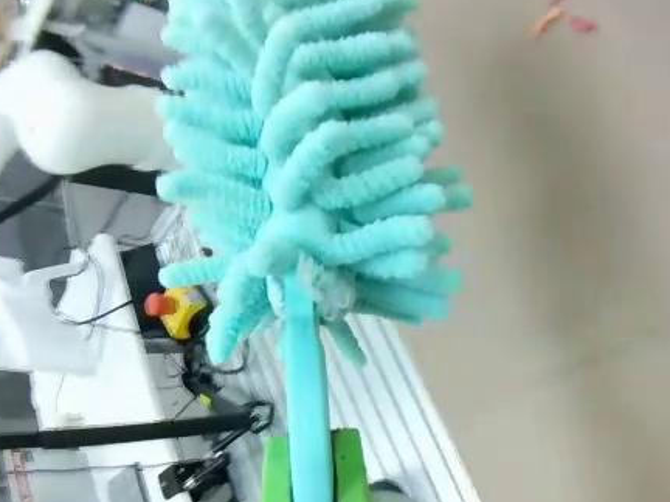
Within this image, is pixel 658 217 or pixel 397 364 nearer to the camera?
pixel 658 217

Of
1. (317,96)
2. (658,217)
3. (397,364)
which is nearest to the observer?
(317,96)

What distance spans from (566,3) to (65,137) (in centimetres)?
51.5

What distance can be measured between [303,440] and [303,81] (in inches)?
3.34

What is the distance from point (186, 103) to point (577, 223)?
1.227ft

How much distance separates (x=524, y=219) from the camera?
476mm

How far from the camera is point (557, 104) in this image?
0.456m

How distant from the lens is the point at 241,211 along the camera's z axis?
140 mm

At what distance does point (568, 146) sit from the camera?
0.446m

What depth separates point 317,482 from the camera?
115 mm

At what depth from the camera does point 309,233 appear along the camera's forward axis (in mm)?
130

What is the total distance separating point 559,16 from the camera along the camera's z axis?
1.488 ft

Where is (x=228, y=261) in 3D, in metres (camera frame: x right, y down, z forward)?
(-0.027, 0.002, 0.144)

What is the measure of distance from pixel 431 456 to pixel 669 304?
0.932 feet

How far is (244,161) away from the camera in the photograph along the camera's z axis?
5.54 inches

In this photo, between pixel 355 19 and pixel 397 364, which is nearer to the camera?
pixel 355 19

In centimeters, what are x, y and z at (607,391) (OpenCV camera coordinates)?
(21.4, 10.4, 39.8)

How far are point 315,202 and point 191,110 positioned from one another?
0.145 feet

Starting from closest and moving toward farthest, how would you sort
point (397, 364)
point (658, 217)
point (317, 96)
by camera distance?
point (317, 96), point (658, 217), point (397, 364)

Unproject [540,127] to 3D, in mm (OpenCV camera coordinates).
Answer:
(180, -110, 468)

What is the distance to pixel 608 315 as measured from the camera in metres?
0.405

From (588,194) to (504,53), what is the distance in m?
0.164

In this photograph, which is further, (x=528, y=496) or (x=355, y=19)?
(x=528, y=496)
